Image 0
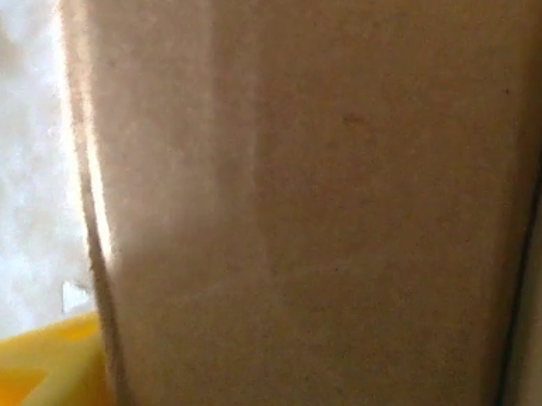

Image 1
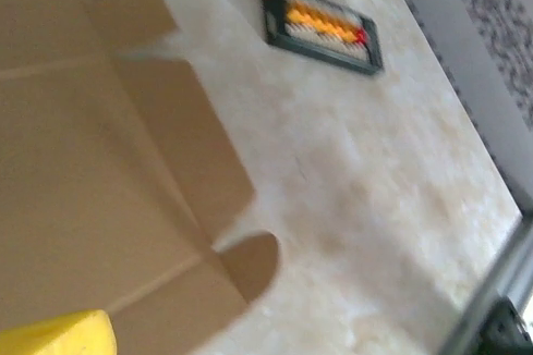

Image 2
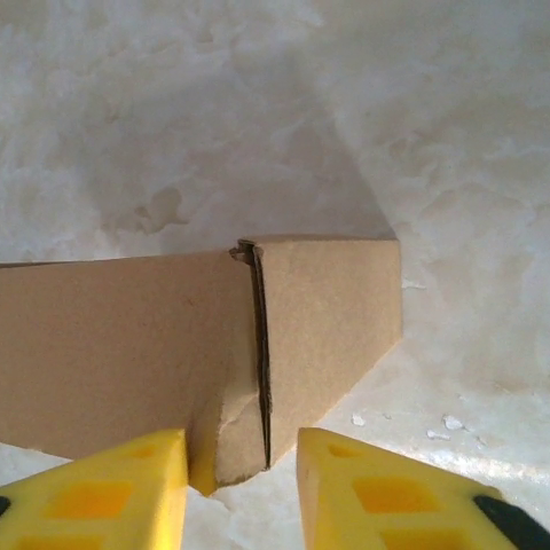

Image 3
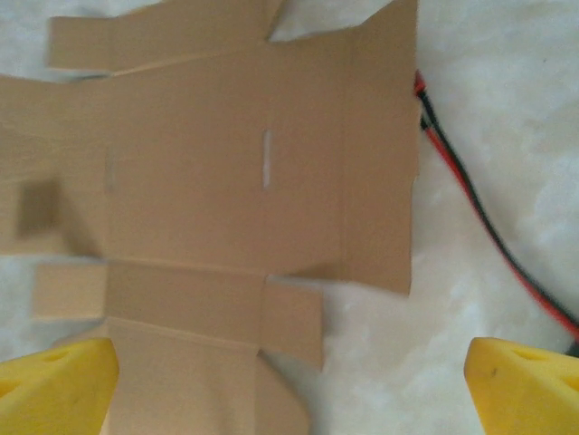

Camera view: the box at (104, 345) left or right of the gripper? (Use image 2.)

Going by the photo, left.

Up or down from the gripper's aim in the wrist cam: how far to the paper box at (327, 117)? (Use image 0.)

Estimate: 48 mm up.

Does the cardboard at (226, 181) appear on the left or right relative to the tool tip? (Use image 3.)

It's left for the cardboard at (226, 181).

